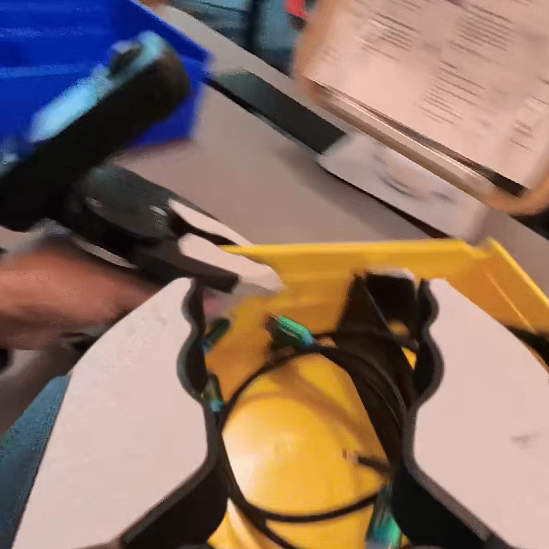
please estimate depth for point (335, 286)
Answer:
36.0 centimetres.
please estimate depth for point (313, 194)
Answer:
58.8 centimetres.
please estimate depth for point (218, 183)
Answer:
55.8 centimetres.
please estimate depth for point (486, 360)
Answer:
9.0 centimetres.
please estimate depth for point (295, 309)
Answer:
36.1 centimetres.
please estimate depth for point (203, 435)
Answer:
7.7 centimetres.
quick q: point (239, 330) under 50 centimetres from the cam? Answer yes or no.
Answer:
Yes.
